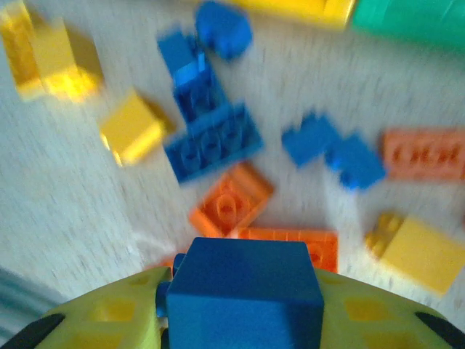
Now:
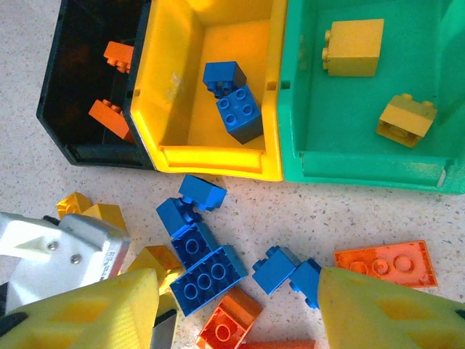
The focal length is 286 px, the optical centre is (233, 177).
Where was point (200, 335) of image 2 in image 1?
[197, 206]
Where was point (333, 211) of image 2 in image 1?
[390, 81]
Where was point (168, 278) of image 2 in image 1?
[160, 136]
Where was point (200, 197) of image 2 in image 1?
[224, 27]
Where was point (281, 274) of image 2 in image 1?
[322, 142]
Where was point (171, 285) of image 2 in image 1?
[164, 144]
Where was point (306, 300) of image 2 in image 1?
[342, 180]
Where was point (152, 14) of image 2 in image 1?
out of view
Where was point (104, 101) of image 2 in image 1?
out of view
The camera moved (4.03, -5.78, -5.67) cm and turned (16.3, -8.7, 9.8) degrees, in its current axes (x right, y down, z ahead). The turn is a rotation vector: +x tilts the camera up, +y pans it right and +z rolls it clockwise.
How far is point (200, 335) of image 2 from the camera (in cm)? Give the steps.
In image 1: (197, 206)
Lens distortion: small
Corrected for the turn = (197, 206) rotated by (-16.3, 8.7, -9.8) degrees = (253, 295)
Shift in x = 253 - 200 = 53 px
Pixels from centre = 253 - 233 = 20 px
Depth = (focal length · move right - pixels from centre · move ahead) / shift = (286 · 4.03 - 20 · (-5.67)) / 53 = (1152.58 - (-113.4)) / 53 = 1265.98 / 53 = 23.9 cm
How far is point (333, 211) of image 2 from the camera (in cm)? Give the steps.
In image 1: (390, 81)
Lens distortion: small
Corrected for the turn = (390, 81) rotated by (-16.3, 8.7, -9.8) degrees = (426, 132)
Shift in x = 426 - 333 = 93 px
Pixels from centre = 426 - 233 = 193 px
Depth = (focal length · move right - pixels from centre · move ahead) / shift = (286 · 4.03 - 193 · (-5.67)) / 93 = (1152.58 - (-1094.31)) / 93 = 2246.89 / 93 = 24.2 cm
